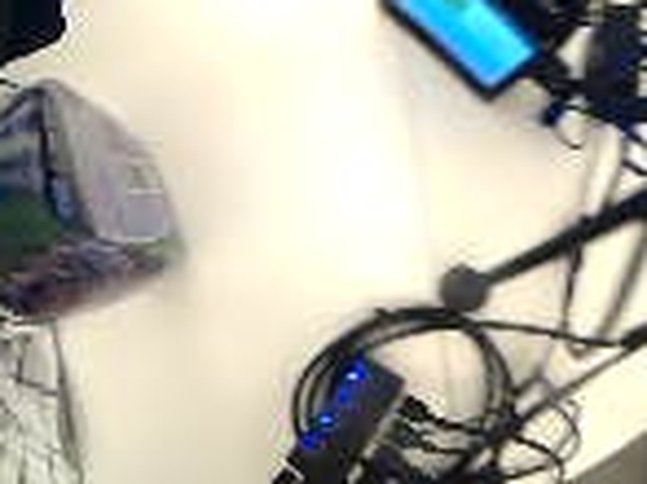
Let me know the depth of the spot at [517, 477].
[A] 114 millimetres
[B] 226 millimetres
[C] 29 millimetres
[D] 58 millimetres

[B]

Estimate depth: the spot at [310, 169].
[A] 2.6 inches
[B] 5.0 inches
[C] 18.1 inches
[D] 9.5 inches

[D]

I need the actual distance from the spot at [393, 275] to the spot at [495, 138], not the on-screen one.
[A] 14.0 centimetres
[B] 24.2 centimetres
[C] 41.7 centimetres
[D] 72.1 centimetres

[A]

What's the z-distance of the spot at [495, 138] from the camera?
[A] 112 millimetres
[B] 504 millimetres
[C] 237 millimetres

[C]

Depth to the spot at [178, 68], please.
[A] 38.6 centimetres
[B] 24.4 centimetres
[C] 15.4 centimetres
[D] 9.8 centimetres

[B]

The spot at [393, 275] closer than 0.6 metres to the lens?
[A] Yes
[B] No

[A]

